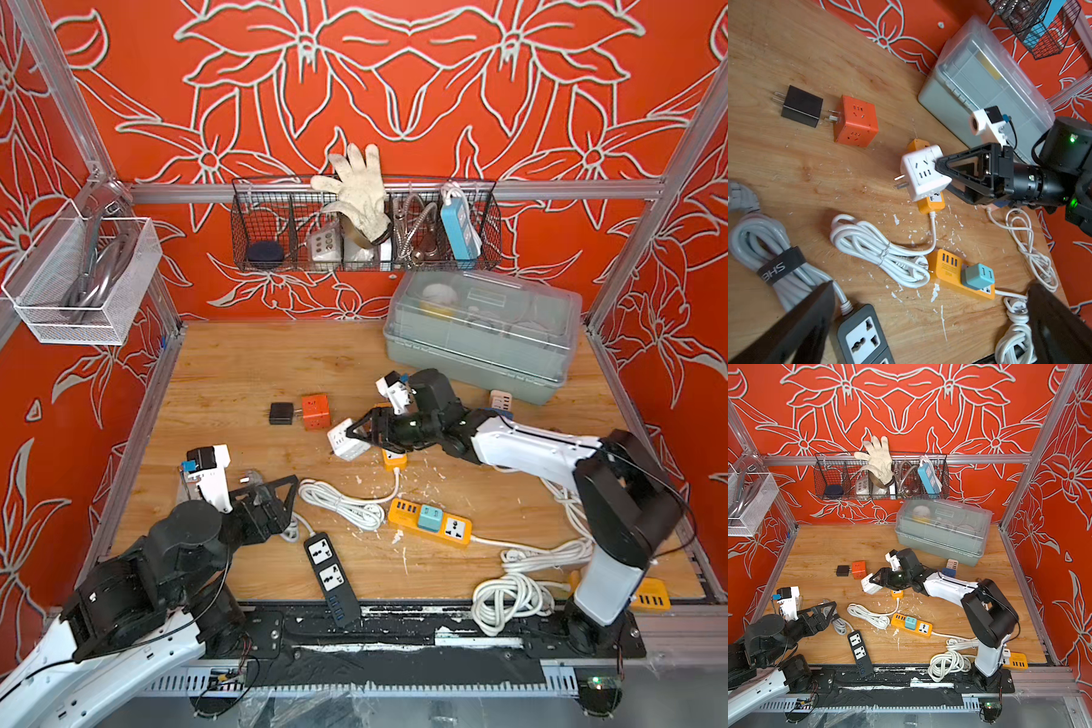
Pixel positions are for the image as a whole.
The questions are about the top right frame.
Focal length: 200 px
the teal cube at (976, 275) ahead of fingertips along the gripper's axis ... 179 millimetres
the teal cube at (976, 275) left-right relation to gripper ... Right
